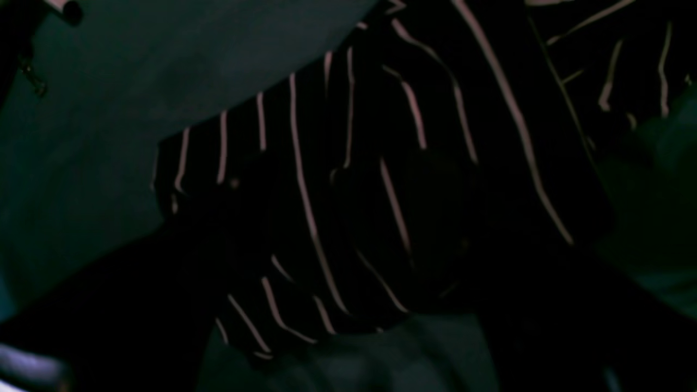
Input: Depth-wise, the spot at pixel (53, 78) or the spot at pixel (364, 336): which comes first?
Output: the spot at pixel (364, 336)
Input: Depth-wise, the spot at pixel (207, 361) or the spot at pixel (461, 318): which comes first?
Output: the spot at pixel (461, 318)
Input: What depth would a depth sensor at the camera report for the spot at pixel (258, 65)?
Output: 9 inches
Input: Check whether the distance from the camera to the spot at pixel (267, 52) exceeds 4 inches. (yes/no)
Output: yes
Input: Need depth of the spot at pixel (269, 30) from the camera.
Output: 9 inches
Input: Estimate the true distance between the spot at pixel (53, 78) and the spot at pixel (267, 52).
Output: 9 inches
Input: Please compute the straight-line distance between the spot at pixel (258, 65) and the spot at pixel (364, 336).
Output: 8 inches
